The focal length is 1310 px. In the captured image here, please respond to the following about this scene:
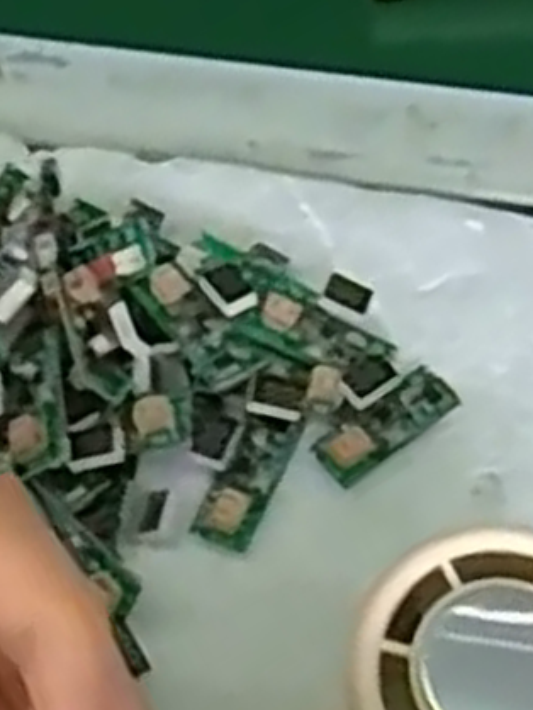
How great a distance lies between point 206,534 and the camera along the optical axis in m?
0.305

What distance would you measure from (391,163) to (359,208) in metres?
0.025

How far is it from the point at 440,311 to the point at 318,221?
43 millimetres

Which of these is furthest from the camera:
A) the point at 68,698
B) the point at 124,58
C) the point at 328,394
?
the point at 124,58

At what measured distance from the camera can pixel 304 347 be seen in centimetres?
32.3

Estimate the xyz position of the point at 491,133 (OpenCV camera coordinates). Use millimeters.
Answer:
(67, -66, 387)

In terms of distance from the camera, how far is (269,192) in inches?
14.18

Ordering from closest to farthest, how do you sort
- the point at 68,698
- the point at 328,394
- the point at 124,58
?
1. the point at 68,698
2. the point at 328,394
3. the point at 124,58

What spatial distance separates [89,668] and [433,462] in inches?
5.15

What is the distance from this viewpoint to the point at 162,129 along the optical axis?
1.269 ft

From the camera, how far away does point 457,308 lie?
1.117ft

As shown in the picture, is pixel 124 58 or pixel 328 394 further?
pixel 124 58

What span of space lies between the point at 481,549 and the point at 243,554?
0.075 m

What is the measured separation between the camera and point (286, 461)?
0.315 meters

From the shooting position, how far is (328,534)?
30.8 cm

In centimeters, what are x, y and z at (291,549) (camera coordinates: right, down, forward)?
(0.6, 4.5, 30.6)

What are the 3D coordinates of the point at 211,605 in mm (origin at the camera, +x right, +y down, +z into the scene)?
(-12, 56, 300)

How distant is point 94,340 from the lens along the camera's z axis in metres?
0.309

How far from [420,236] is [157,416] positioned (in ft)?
0.310

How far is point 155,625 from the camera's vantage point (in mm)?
297

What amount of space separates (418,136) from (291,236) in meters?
0.063
